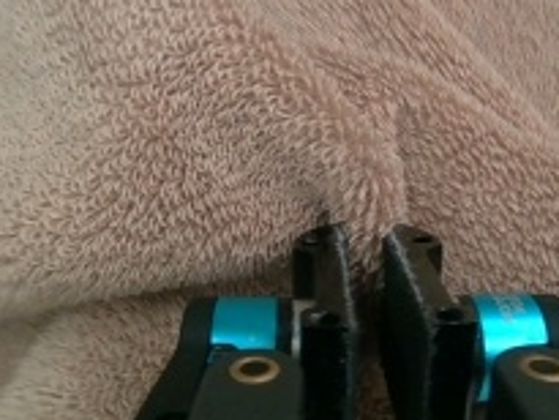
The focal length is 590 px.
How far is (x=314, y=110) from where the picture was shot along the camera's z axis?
0.364 feet

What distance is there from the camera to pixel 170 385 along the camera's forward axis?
72mm

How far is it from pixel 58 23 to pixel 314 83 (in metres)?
0.06

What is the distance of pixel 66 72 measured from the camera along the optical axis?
0.12 meters

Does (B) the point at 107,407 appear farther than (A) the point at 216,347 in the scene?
Yes

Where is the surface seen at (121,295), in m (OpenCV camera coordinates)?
(-0.030, 0.016, 0.113)

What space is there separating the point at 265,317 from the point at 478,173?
0.06m

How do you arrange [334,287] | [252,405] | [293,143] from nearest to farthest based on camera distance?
[252,405], [334,287], [293,143]

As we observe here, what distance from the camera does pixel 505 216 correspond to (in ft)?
0.36

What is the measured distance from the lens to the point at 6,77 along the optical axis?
13.4 cm

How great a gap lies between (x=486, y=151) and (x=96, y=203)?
2.94 inches

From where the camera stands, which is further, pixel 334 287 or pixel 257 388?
pixel 334 287

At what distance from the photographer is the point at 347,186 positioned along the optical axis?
0.350 feet

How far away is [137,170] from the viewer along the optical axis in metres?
0.11

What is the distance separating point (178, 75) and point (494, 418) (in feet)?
0.26

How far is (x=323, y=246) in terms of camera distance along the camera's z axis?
3.77 inches

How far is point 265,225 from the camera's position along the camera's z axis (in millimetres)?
112

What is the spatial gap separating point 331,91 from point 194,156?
0.03 meters

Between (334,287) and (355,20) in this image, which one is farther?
(355,20)

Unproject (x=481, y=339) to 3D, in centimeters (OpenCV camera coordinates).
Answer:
(2.7, 1.7, 7.6)

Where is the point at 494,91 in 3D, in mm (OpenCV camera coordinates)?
(48, -26, 131)

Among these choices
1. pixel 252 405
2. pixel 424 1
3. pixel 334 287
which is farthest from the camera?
pixel 424 1

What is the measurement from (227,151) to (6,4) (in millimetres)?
69
